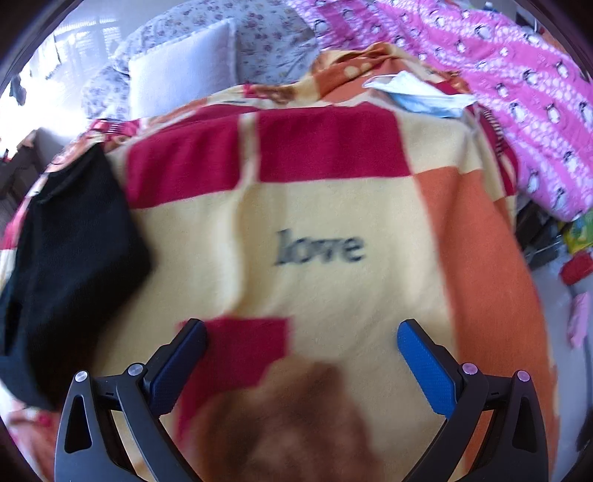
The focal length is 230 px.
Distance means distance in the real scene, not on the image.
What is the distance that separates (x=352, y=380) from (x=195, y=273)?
11.0 cm

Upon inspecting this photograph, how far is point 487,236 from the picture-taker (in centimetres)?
11.8

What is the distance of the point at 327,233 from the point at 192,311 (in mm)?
96

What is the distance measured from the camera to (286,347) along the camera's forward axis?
0.357 ft

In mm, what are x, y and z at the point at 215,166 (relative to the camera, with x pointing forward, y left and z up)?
(158, 66, 68)

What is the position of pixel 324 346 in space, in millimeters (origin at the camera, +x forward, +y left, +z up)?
(109, -12, -47)

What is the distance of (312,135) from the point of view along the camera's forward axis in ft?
0.519

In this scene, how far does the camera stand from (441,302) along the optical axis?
0.359 feet

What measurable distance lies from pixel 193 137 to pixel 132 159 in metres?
0.065

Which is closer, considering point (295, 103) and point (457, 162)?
point (457, 162)

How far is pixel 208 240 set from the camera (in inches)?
5.68

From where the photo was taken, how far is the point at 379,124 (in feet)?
0.515

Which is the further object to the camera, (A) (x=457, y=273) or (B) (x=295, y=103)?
(B) (x=295, y=103)

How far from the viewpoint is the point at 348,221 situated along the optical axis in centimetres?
14.6

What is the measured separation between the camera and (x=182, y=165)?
15.6 cm

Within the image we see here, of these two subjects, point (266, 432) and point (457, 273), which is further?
point (457, 273)

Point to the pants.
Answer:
(63, 252)

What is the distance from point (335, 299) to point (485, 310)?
3.75 inches
